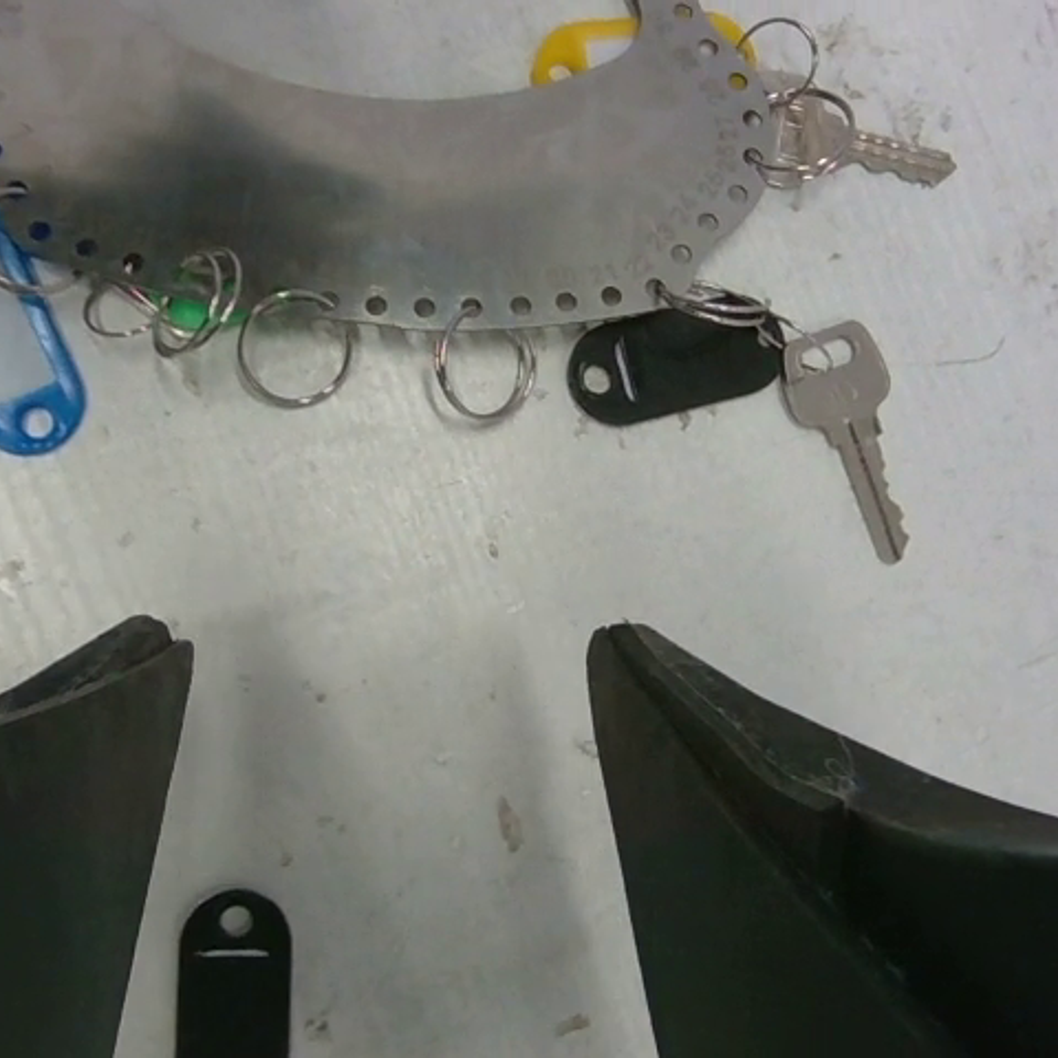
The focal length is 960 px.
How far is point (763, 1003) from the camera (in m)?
0.081
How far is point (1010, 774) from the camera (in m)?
0.206
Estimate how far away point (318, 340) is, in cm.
19.6
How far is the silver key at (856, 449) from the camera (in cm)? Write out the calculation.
True span ≈ 5.3 cm
Edge pixels: (817, 330), (894, 560)
Span in the image = √((894 - 817)² + (560 - 330)²) = 243 px
Depth = focal length × true span / span in the image = 960 × 5.3 / 243 = 20.9 cm
